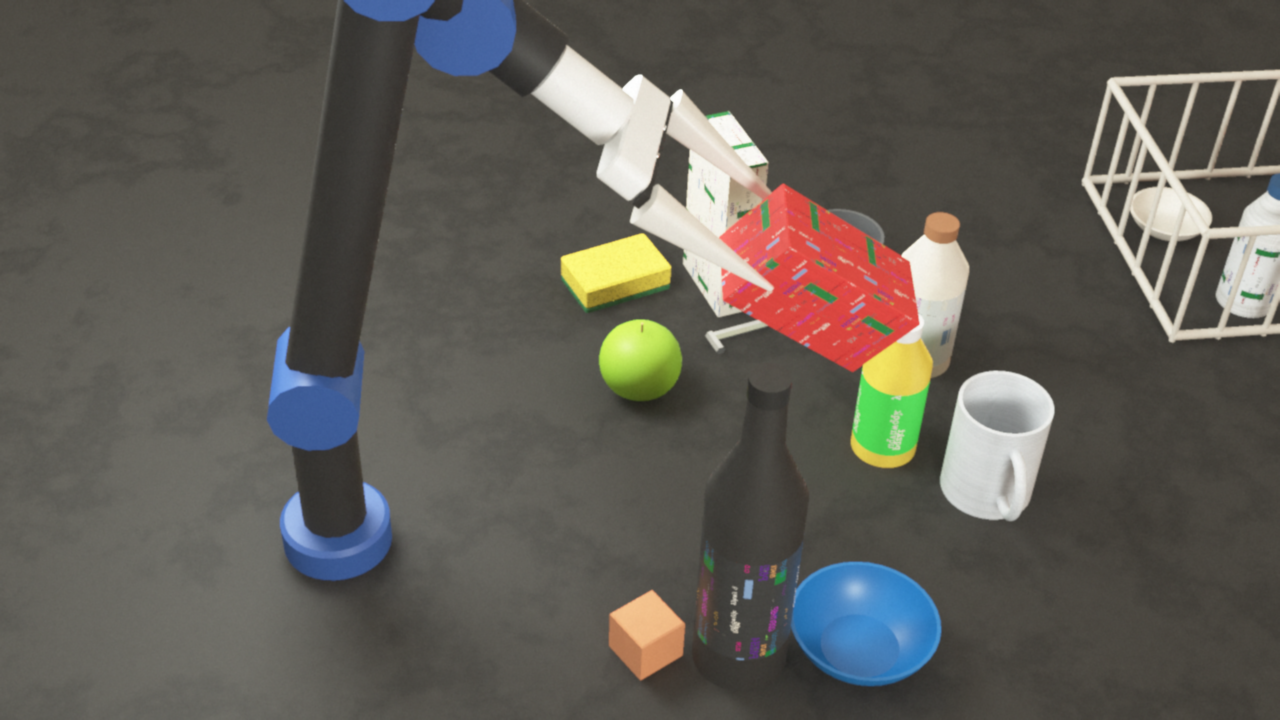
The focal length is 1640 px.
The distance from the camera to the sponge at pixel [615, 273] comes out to 1.63 m.
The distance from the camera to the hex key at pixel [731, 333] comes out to 1.60 m.
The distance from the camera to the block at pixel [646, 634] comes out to 1.28 m.
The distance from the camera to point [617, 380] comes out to 1.50 m.
